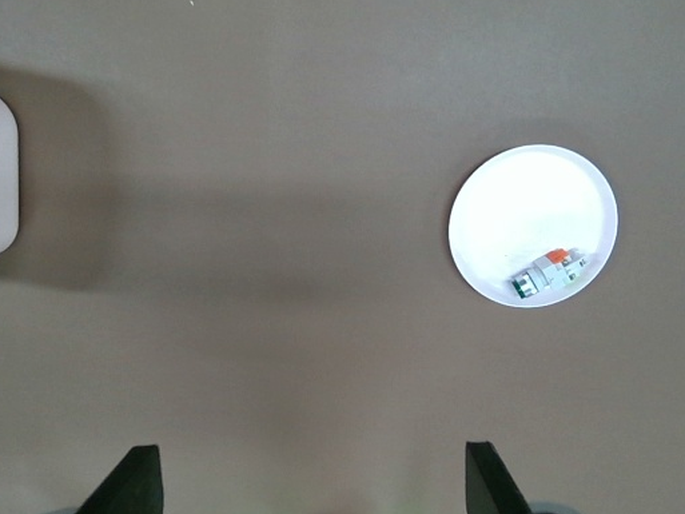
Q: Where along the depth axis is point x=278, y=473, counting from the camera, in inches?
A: 27.5 inches.
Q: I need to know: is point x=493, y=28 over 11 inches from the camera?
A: Yes.
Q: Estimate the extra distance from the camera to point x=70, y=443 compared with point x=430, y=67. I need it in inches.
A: 6.1 inches.
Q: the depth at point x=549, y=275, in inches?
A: 22.5 inches.
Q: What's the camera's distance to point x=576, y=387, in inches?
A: 25.1 inches.
